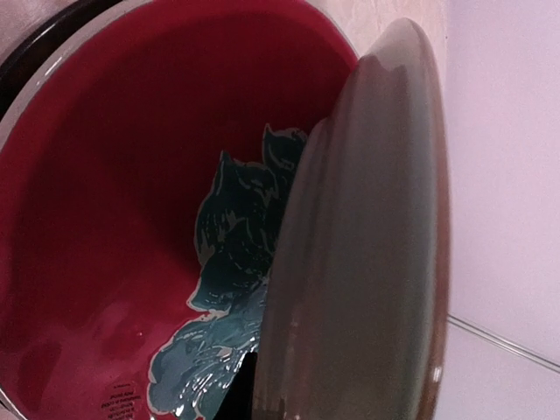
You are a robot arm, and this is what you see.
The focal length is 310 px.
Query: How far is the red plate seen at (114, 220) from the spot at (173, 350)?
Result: roughly 7.0 centimeters
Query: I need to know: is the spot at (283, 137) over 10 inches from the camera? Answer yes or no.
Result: no
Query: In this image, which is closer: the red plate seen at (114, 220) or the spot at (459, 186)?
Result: The red plate seen at (114, 220), I think.
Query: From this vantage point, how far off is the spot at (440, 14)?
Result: Looks like 31.6 centimeters.
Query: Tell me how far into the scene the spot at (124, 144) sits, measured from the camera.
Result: Estimated at 8.1 centimeters.
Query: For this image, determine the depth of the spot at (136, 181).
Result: About 8.9 centimeters from the camera.
